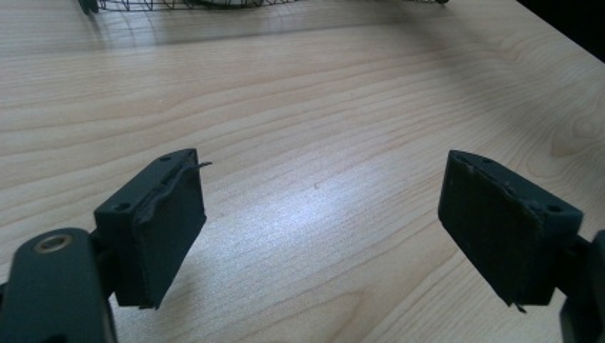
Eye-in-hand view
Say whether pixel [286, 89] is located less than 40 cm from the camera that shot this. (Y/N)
Y

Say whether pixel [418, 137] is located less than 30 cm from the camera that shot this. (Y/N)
Y

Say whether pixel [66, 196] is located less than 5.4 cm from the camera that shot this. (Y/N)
N

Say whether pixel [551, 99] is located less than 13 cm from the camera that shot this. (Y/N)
N

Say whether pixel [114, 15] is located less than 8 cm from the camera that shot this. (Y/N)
N

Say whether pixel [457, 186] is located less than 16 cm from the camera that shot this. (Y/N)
Y

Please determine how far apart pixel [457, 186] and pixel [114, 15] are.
about 21.5 cm

